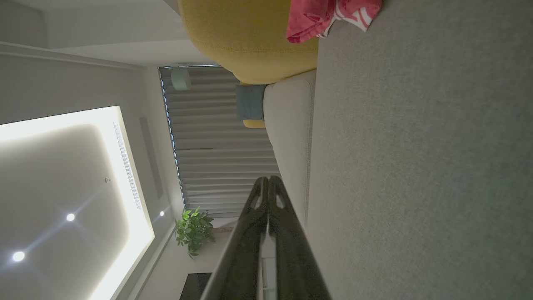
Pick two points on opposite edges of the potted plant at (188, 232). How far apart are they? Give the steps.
True size: about 66.8 cm
Edge pixels: (177, 242), (208, 216)
Size in pixels = sqrt((208 - 177)^2 + (242 - 216)^2) = 40 px
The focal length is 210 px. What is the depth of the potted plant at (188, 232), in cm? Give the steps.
Depth = focal length * true size / size in pixels = 210 * 66.8 / 40 = 350.7 cm
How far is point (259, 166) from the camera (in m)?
4.127
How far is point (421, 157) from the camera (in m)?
0.141
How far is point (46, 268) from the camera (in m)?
1.872
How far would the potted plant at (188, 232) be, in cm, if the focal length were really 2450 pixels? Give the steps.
Depth = focal length * true size / size in pixels = 2450 * 66.8 / 40 = 4091.5 cm
